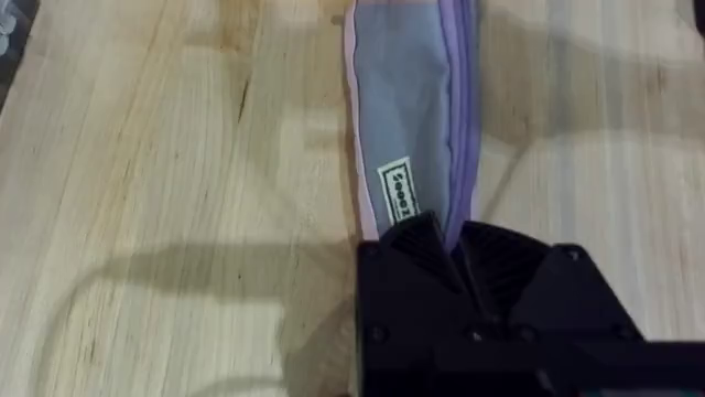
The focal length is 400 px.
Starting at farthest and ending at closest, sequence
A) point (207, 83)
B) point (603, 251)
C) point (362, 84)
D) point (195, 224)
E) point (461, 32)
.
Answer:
point (603, 251), point (207, 83), point (195, 224), point (362, 84), point (461, 32)

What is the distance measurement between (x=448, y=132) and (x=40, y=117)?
0.244 meters

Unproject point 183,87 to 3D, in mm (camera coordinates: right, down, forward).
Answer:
(-110, -76, 267)

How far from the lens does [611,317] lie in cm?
12.9

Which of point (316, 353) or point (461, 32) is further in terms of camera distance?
point (316, 353)

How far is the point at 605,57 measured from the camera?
341 millimetres

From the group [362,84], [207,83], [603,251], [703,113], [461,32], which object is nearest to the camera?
[461,32]

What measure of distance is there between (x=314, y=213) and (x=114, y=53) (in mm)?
169

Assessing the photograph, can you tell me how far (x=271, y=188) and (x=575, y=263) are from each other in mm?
178

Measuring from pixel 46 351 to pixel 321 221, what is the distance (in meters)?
0.168

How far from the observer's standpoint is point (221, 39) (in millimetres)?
280

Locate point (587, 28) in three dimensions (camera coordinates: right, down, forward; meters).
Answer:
(0.205, -0.150, 0.345)

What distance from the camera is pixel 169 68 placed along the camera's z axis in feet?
0.881

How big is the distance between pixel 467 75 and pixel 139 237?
0.205m

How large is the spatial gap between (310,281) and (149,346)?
0.098 m

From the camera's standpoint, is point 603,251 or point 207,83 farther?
point 603,251

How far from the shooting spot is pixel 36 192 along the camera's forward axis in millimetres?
237

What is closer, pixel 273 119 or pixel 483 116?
pixel 273 119

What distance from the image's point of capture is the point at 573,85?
32.8 centimetres

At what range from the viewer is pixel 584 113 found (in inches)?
12.73

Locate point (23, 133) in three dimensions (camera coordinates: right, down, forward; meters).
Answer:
(-0.197, -0.041, 0.243)

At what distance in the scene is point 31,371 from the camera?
21.6cm

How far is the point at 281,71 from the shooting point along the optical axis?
0.283 metres
